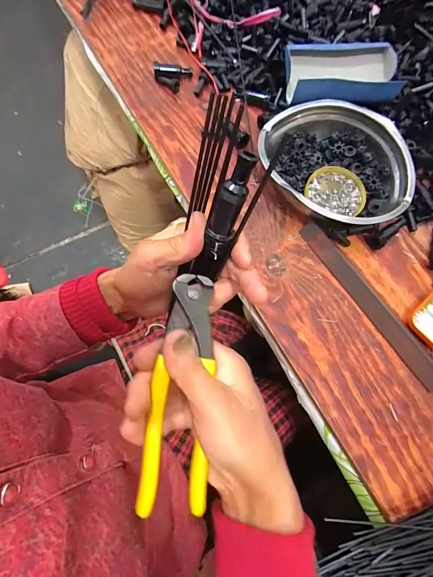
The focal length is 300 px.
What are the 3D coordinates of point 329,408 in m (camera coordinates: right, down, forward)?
(0.138, 0.146, 0.372)

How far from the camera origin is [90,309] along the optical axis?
11.20 inches

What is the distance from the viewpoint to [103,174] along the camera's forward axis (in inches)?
40.49

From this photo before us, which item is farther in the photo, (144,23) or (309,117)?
(144,23)

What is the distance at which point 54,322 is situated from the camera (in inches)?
11.58

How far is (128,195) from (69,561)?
0.98 metres

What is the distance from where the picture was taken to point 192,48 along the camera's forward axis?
0.55 metres

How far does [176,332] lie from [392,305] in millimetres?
346

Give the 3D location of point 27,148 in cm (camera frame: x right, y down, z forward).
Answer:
(-93.4, -69.5, 150.5)

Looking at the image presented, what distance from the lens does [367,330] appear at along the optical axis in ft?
1.33

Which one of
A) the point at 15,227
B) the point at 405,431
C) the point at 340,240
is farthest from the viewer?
the point at 15,227

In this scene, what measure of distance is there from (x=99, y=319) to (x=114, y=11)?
0.67m

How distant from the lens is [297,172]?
460 millimetres

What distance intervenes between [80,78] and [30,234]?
0.71m

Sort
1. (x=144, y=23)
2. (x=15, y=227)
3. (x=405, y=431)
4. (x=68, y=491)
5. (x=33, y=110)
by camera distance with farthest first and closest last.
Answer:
(x=33, y=110)
(x=15, y=227)
(x=144, y=23)
(x=405, y=431)
(x=68, y=491)

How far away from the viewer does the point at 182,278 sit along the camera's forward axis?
0.22 metres

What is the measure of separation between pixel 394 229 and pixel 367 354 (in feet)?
0.62

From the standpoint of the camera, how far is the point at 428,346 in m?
0.40

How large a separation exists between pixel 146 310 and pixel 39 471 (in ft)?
0.46

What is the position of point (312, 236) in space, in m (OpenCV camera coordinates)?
(0.138, -0.075, 0.437)

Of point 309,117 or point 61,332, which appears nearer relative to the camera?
point 61,332

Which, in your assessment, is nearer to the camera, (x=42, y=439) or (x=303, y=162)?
(x=42, y=439)

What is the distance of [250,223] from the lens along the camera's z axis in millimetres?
451
